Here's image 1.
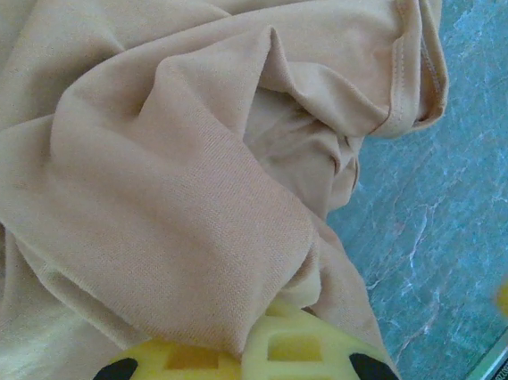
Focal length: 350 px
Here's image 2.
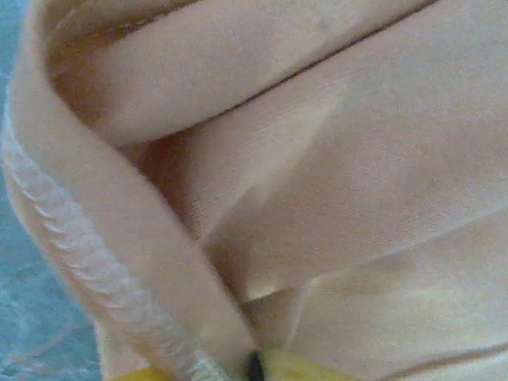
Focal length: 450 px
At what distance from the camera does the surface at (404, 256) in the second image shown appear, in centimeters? ~9.6 centimetres
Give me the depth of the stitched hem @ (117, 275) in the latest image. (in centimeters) ~6.8 centimetres
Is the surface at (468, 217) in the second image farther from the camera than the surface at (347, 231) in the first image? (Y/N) N
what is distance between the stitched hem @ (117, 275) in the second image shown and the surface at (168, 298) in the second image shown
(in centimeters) ~0.9 centimetres
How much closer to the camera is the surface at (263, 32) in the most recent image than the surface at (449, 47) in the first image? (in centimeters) 16.5 centimetres
